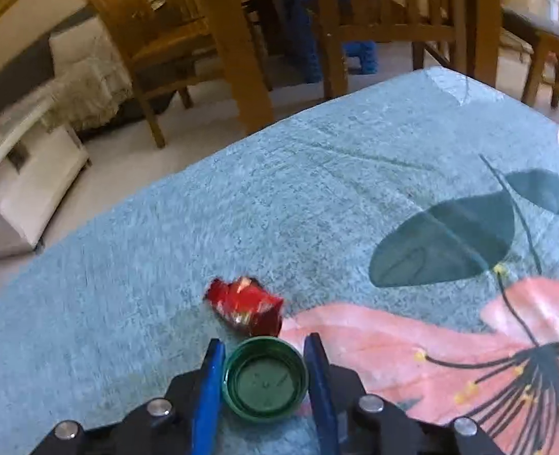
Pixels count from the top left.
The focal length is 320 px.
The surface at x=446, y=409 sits 9.3 centimeters from the camera.
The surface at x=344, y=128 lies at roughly 22.2 centimeters from the camera.
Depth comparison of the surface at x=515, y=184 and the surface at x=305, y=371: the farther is the surface at x=515, y=184.
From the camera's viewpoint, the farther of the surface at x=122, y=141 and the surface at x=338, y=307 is the surface at x=122, y=141.
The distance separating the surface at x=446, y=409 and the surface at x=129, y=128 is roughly 177.1 centimeters.
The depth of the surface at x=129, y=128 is 151.3 centimeters.
